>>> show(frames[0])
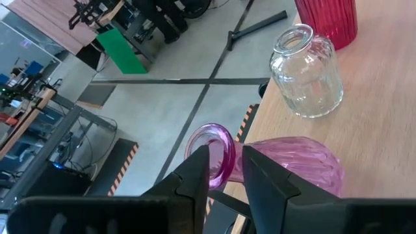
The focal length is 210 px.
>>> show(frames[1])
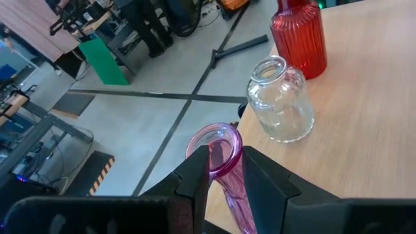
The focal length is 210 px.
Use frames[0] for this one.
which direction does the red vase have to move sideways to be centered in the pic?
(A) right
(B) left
(B) left
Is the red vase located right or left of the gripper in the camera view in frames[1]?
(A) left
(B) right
(B) right
